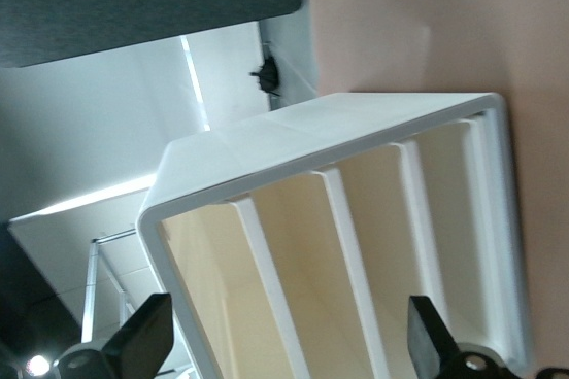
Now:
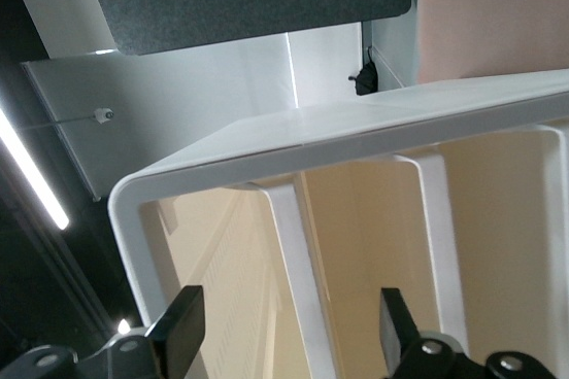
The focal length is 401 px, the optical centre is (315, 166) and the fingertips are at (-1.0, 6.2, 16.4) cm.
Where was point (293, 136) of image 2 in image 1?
[244, 165]
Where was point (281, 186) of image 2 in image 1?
[243, 199]
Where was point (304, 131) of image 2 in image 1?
[249, 159]
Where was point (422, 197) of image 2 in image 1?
[329, 198]
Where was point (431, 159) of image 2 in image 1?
[331, 170]
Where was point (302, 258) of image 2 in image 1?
[265, 253]
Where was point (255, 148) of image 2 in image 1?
[225, 178]
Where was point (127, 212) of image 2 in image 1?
[148, 230]
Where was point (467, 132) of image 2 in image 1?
[350, 153]
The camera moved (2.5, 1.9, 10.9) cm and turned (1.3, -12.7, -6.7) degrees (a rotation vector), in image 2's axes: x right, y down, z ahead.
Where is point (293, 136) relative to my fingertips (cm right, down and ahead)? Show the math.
Same point in image 1: (244, 165)
Lens distortion: small
With the camera's turn undone = (244, 165) rotated by (-1.3, 12.7, 6.7) degrees = (333, 171)
Parallax in x = 333 - 293 = 40 px
Pixels from centre = 333 - 315 = 18 px
Depth = (focal length * move right - pixels from centre * move ahead) / parallax = (401 * 2.5 - 18 * 10.9) / 40 = (1002.5 - 196.2) / 40 = 806.3 / 40 = 20.2 cm
Right of the camera = (x - centre x) * depth / focal length = (293 - 315) * 20.2 / 401 = -1.1 cm
Down from the camera = (y - centre y) * depth / focal length = (136 - 166) * 20.2 / 401 = -1.5 cm
From the fingertips = (right, down, depth) - fingertips = (-1.1, -1.5, 20.2) - (-1.0, 6.2, 16.4) = (-0.1, -7.7, 3.8) cm
If I closed now, would that point be between the fingertips? no
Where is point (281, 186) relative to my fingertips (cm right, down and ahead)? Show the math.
Same point in image 1: (243, 199)
Lens distortion: small
With the camera's turn undone = (243, 199) rotated by (-1.3, 12.7, 6.7) degrees = (329, 204)
Parallax in x = 329 - 281 = 48 px
Pixels from centre = 329 - 315 = 14 px
Depth = (focal length * move right - pixels from centre * move ahead) / parallax = (401 * 2.5 - 14 * 10.9) / 48 = (1002.5 - 152.6) / 48 = 849.9 / 48 = 17.7 cm
Right of the camera = (x - centre x) * depth / focal length = (281 - 315) * 17.7 / 401 = -1.5 cm
Down from the camera = (y - centre y) * depth / focal length = (186 - 166) * 17.7 / 401 = 0.9 cm
From the fingertips = (right, down, depth) - fingertips = (-1.5, 0.9, 17.7) - (-1.0, 6.2, 16.4) = (-0.5, -5.3, 1.3) cm
If I closed now, would that point be between the fingertips? no
